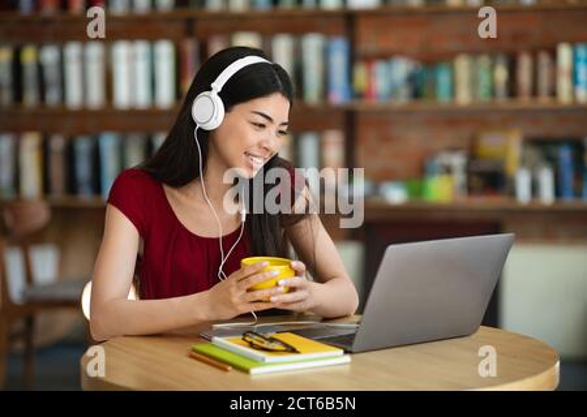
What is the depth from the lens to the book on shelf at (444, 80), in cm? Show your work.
Edge pixels: (444, 62), (444, 102)
True size across the view ≈ 18.2 cm
Apparent size = 102 − 62 = 40 px
Focal length ≈ 870 px
Distance from the camera = focal length × true size / apparent size = 870 × 18.2 / 40 = 395.9 cm
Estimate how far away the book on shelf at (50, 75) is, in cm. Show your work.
Edge pixels: (49, 44), (51, 106)
True size across the view ≈ 29.7 cm
Apparent size = √((51 − 49)² + (106 − 44)²) = 62 px
Distance from the camera = focal length × true size / apparent size = 870 × 29.7 / 62 = 416.8 cm
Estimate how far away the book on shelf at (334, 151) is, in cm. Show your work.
Edge pixels: (332, 129), (332, 168)
True size across the view ≈ 18.1 cm
Apparent size = 168 − 129 = 39 px
Distance from the camera = focal length × true size / apparent size = 870 × 18.1 / 39 = 403.8 cm
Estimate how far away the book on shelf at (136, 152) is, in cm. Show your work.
Edge pixels: (134, 132), (134, 166)
True size across the view ≈ 16.2 cm
Apparent size = 166 − 132 = 34 px
Distance from the camera = focal length × true size / apparent size = 870 × 16.2 / 34 = 414.5 cm
